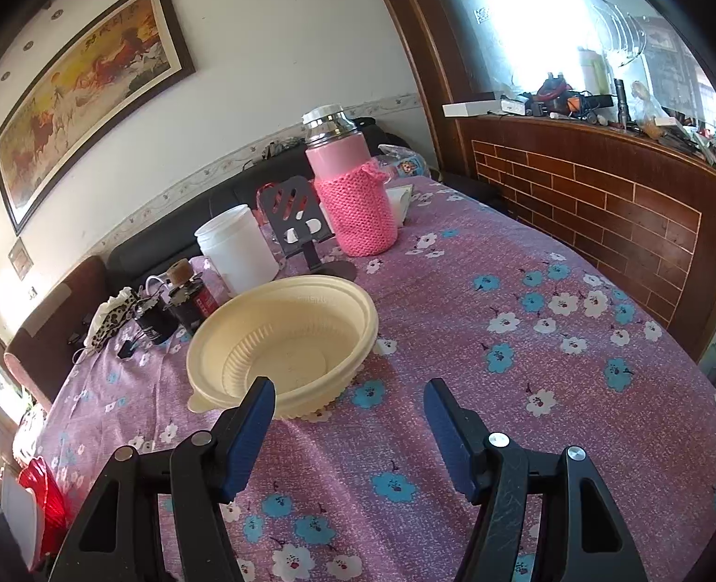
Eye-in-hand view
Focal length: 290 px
Q: distance between the bowl at x=283, y=344 and the surface at x=121, y=284, in mm?
=> 1616
distance camera the bowl at x=283, y=344
In mm, please.
=> 248
Between the surface at x=539, y=364 and the surface at x=367, y=332, how far is it, in mm?
=> 122
Distance of the surface at x=539, y=364 from the lens, in mm?
=> 161
Straight-line distance, the surface at x=245, y=77 to the surface at x=256, y=493, in mm?
=> 1736
Is the separation between the surface at x=256, y=493 and the camera under 300mm?
=> Yes
I'm trying to tell which is farther from the camera, the surface at x=476, y=168 or the surface at x=367, y=332.
=> surface at x=476, y=168
What distance is the surface at x=245, y=77 from the camera at, in mm?
=> 1147
